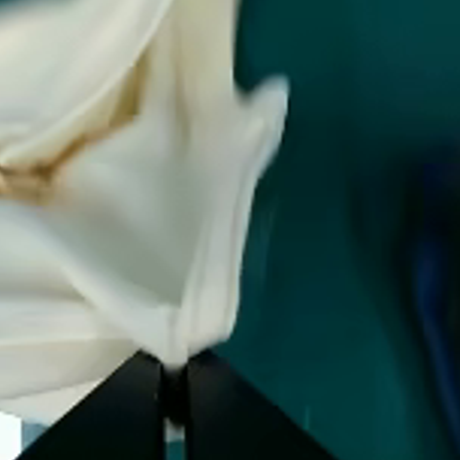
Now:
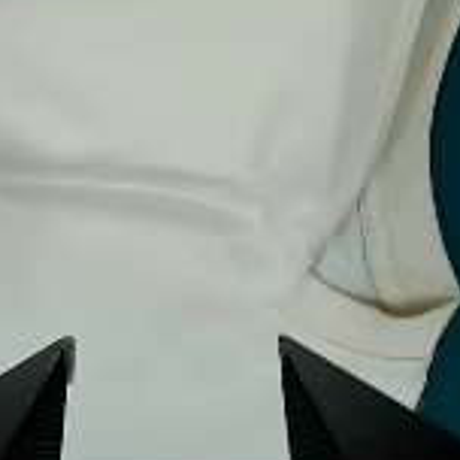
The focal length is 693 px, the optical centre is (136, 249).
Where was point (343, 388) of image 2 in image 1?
on the gripper
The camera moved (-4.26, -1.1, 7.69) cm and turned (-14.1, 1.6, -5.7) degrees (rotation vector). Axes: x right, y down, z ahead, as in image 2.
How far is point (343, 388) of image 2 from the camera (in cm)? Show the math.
Match in image 1: it moves with the camera, so can't triangulate
Depth by eye ~ 13.4 cm
